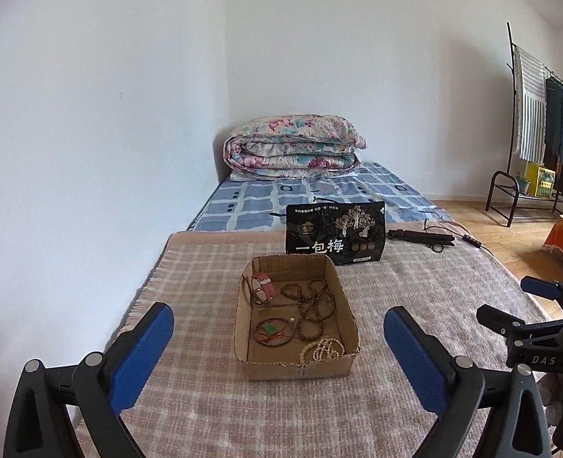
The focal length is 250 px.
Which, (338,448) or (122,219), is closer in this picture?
(338,448)

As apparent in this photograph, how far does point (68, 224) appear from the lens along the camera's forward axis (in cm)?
29.9

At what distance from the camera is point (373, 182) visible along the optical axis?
4.181ft

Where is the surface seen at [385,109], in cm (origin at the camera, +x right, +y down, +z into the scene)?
(75.4, -86.6, 158.0)

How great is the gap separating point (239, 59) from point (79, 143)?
1496 mm

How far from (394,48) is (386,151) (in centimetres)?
81.3

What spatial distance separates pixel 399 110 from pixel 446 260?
1450mm

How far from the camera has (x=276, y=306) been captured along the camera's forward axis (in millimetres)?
468

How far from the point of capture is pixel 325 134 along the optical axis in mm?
1198

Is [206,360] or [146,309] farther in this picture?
[146,309]

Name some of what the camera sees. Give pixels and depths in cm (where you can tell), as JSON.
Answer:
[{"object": "pink plaid blanket", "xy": [201, 419], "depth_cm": 26.5}, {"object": "folded floral quilt", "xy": [292, 147], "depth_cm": 125.9}, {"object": "clothes rack", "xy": [539, 130]}, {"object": "green pendant", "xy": [273, 330], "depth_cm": 41.2}, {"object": "red watch band", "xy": [262, 287]}, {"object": "black snack bag", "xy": [335, 234], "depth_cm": 57.1}]

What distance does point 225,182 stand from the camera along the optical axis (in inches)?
52.64

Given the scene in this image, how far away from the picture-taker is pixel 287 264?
0.531 metres

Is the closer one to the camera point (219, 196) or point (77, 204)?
point (77, 204)

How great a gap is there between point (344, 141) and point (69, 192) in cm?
118.2

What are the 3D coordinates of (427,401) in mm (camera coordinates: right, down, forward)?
(53, 62, 64)

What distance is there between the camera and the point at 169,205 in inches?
28.12

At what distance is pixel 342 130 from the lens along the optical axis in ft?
3.910
